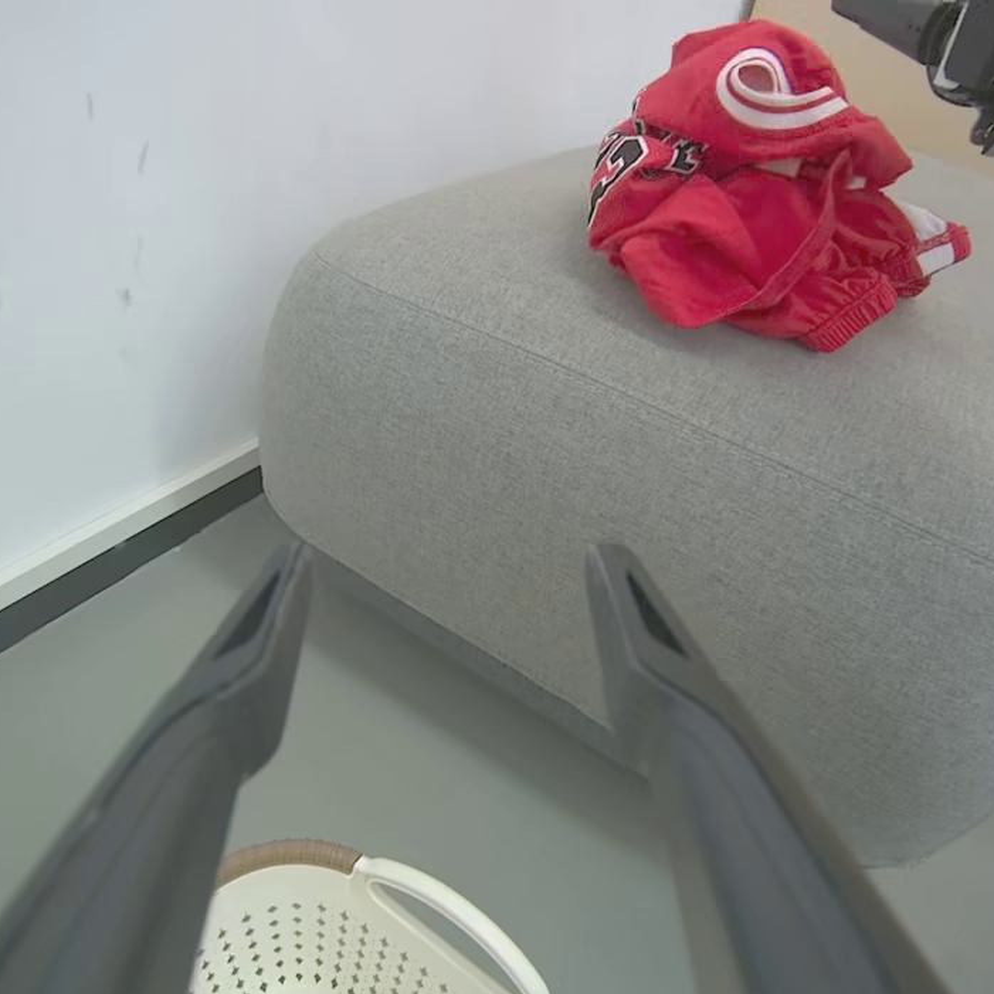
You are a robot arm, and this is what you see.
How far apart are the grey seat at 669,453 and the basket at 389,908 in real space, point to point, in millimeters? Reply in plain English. The straight-line distance between the grey seat at 669,453 and the basket at 389,908 is 279 millimeters.
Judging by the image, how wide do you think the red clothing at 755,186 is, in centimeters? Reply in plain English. The estimated width of the red clothing at 755,186 is 15.6 centimeters.
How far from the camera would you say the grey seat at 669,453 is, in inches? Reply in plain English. The z-distance from the camera to the grey seat at 669,453 is 14.4 inches.
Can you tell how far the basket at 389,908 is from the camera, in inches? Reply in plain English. From the viewpoint of this photo, the basket at 389,908 is 13.5 inches away.
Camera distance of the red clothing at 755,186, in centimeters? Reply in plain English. The distance between the lens and the red clothing at 755,186 is 37.3 centimeters.
